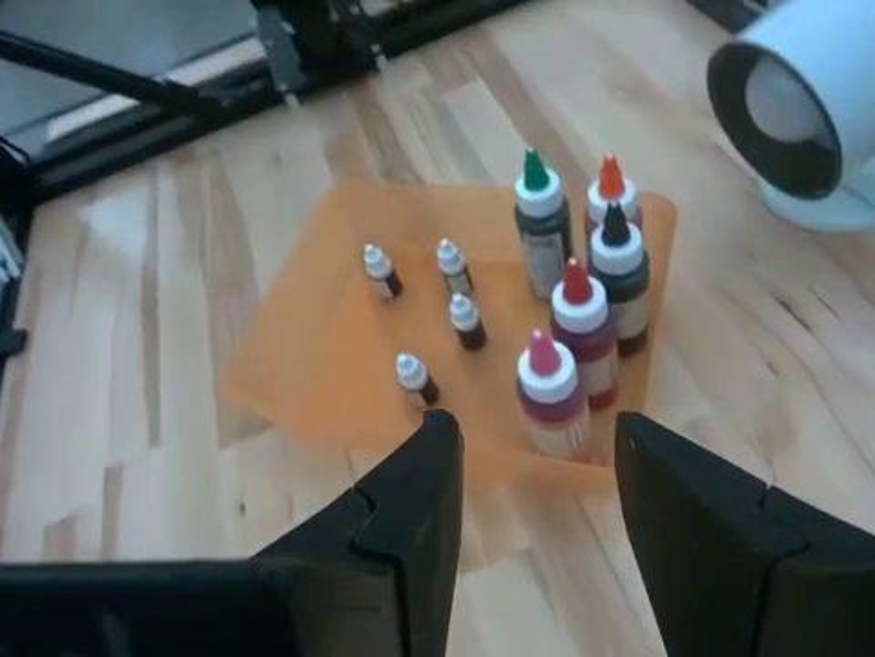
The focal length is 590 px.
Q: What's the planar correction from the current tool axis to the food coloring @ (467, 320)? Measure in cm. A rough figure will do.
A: left 2 centimetres, down 7 centimetres
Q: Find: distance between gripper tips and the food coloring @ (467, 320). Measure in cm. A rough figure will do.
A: approximately 28 centimetres
